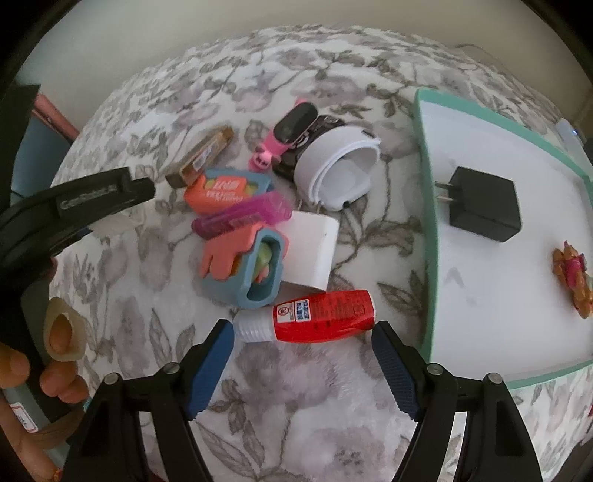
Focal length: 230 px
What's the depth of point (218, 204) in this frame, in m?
0.148 meters or so.
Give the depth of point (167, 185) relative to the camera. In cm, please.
Close to 19.2 centimeters.
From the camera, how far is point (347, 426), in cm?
About 11.7 centimeters from the camera.
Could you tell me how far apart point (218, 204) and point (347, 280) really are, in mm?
Best guess: 101 millimeters.
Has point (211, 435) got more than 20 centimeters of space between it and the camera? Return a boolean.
False
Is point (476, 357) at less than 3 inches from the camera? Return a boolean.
False
